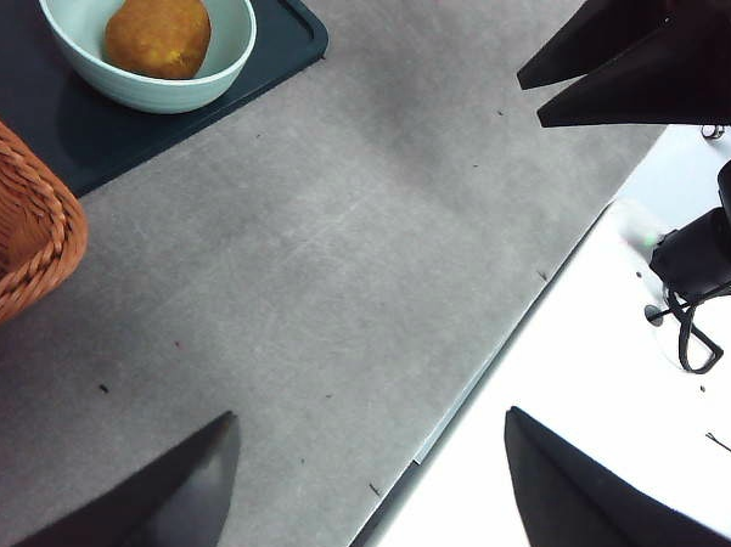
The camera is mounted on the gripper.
distance left right from fingers to the rectangular tray at 90,139? No need to be exact.

Left 17 cm.

How far must the fingertips go to be at the pale teal bowl at 77,21? No need to be exact.

~35 cm.

In this image, how far are the gripper's fingertips from the orange-brown fruit at 155,37? No need to be exact.

~31 cm.

what's the forward distance to the rectangular tray at 90,139 from the fingertips along the approach axis
No need to be exact.

~25 cm.

In the gripper's frame of reference, is the rectangular tray at 90,139 up or down from the jaws' axis, and how much? No need to be exact.

Up 4 cm.

